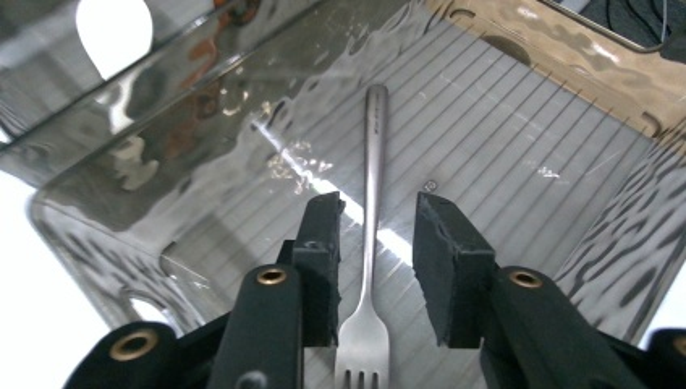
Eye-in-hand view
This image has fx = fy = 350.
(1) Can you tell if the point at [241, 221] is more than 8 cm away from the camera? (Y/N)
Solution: Y
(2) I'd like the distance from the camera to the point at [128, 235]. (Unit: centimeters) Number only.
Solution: 15.3
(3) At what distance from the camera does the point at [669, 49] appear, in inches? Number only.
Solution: 7.0
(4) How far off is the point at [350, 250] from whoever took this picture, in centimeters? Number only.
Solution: 17.5
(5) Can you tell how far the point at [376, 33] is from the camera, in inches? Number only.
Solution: 7.6
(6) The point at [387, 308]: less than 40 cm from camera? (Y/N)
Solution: Y
